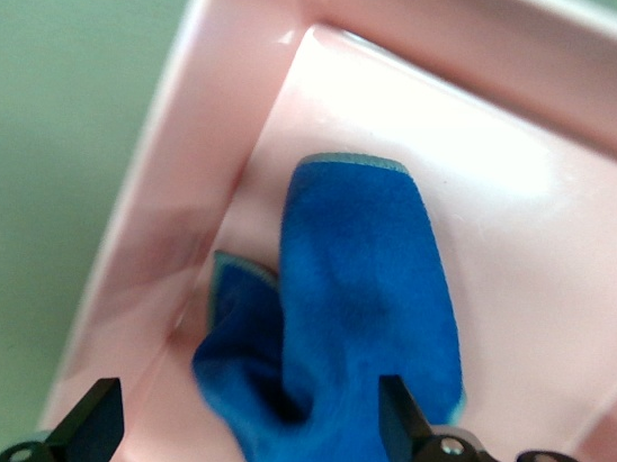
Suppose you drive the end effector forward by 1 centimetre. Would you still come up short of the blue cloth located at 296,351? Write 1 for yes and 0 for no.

1

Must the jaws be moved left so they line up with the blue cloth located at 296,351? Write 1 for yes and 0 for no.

0

